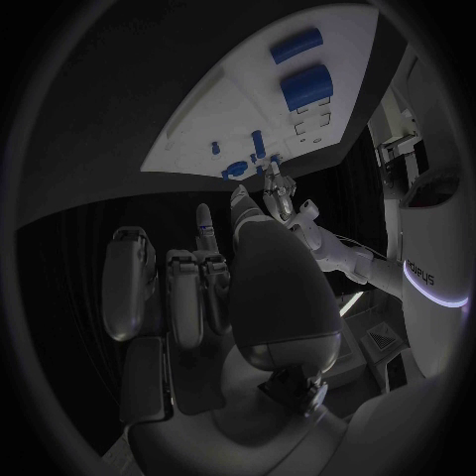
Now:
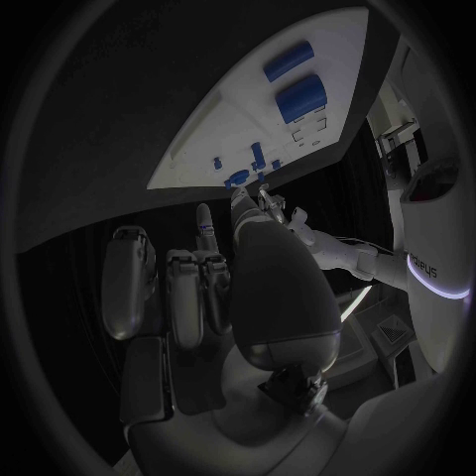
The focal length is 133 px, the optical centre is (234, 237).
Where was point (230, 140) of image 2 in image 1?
[230, 123]
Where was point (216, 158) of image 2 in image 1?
[214, 142]
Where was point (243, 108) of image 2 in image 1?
[246, 90]
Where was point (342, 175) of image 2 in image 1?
[340, 179]
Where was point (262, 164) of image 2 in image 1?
[262, 153]
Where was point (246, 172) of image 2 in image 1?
[244, 163]
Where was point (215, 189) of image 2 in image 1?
[212, 179]
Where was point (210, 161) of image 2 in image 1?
[208, 145]
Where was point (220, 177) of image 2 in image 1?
[218, 165]
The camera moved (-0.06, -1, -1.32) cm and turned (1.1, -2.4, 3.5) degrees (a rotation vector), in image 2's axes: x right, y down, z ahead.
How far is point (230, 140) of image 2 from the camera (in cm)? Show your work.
In image 1: (230, 123)
Lens distortion: too large to triangulate
Estimated depth ≈ 18.4 cm
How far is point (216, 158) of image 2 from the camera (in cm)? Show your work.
In image 1: (214, 142)
Lens distortion: too large to triangulate
Estimated depth ≈ 21.8 cm
